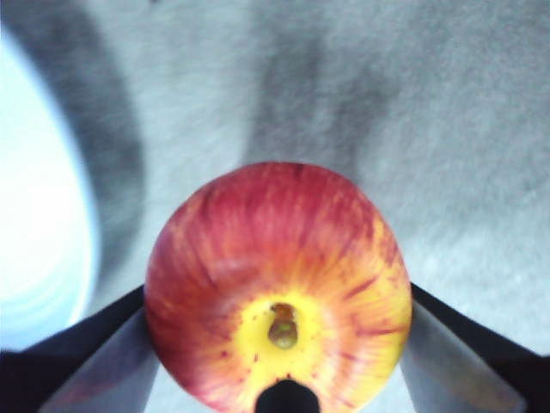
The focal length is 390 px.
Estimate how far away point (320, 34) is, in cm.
12.9
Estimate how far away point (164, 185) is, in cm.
16.2
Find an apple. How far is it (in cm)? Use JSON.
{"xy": [279, 285], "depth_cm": 8.1}
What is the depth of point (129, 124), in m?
0.153
